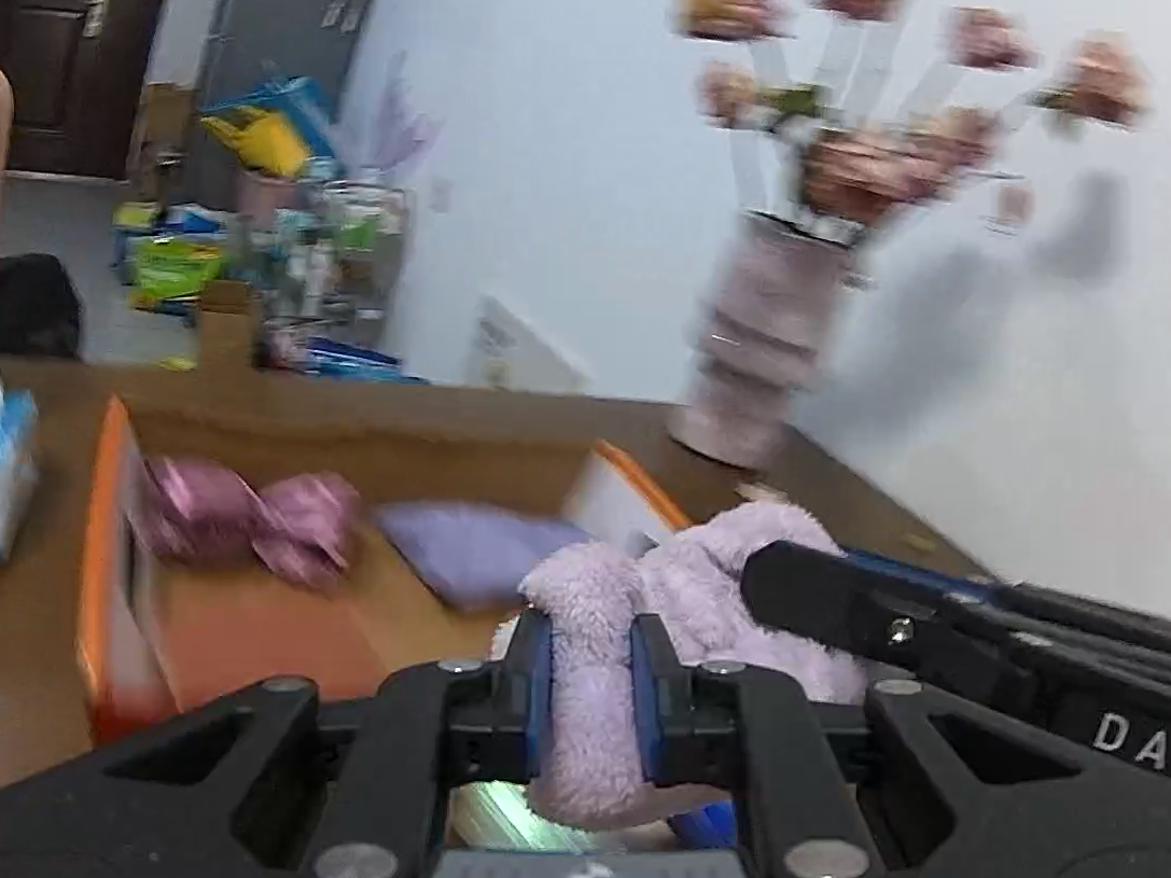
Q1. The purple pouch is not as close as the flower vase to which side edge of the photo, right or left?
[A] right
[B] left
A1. [A] right

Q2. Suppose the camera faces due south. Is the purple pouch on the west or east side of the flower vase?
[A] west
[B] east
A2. [B] east

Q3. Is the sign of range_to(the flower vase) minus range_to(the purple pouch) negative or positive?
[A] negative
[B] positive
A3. [B] positive

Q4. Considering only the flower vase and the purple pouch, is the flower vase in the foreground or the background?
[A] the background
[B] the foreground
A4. [A] the background

